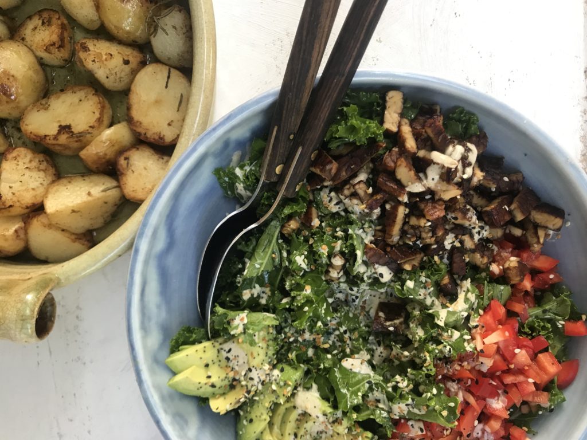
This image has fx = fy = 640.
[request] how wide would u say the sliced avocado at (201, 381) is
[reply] 1.9 centimetres.
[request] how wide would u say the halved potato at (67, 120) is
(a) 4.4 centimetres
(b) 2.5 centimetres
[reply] a
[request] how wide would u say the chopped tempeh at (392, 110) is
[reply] 0.9 centimetres.
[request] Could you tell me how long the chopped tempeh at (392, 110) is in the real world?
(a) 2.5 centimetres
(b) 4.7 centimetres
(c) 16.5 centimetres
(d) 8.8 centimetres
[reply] a
